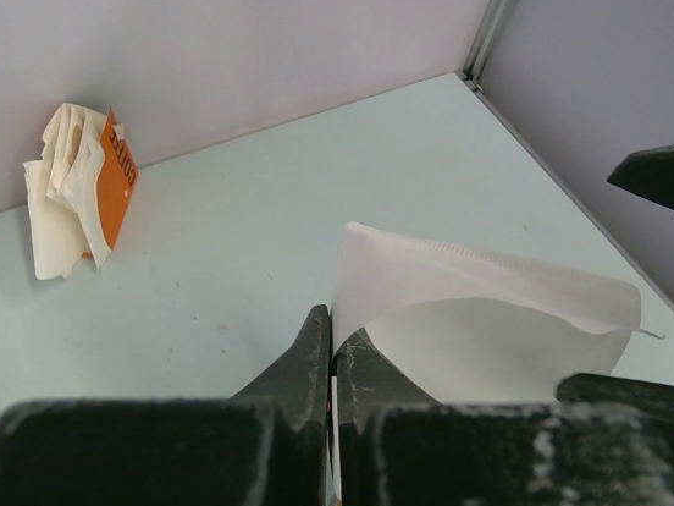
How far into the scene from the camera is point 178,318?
0.573 meters

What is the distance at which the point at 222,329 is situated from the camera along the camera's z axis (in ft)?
1.875

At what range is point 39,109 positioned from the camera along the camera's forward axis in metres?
0.551

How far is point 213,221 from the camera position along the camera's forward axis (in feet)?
2.130

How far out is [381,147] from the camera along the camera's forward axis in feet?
2.464

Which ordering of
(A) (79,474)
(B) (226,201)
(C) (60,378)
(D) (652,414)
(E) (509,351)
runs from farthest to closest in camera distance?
(B) (226,201) > (C) (60,378) > (E) (509,351) > (D) (652,414) > (A) (79,474)

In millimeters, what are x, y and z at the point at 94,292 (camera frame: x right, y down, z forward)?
(-295, 48, 580)

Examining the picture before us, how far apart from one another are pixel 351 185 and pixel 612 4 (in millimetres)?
429

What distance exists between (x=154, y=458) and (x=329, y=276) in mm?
591

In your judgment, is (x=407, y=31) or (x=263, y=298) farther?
(x=407, y=31)

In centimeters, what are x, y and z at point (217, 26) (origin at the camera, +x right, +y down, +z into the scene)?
(-14.4, -27.4, 58.1)

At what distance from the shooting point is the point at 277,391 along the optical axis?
0.085 meters

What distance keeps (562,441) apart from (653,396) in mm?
102

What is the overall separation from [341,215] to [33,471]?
2.124ft

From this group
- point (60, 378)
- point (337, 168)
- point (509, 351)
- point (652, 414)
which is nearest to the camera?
point (652, 414)

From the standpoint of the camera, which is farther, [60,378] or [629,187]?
[60,378]

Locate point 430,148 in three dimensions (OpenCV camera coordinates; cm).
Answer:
(14.9, -16.6, 76.2)

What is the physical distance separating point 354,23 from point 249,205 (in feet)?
0.977

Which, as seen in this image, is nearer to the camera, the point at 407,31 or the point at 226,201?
the point at 226,201

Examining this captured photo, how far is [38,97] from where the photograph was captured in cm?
54.0

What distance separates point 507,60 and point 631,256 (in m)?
0.392

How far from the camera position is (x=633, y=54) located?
0.644 metres

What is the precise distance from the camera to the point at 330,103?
2.568ft
